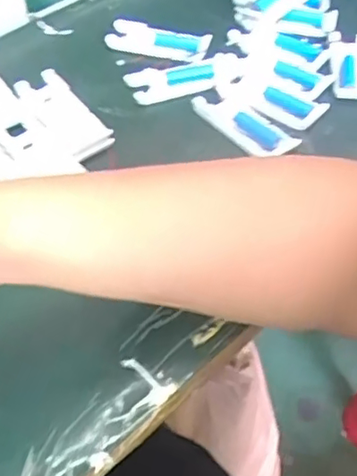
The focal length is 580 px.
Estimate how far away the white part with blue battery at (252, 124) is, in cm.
53.8
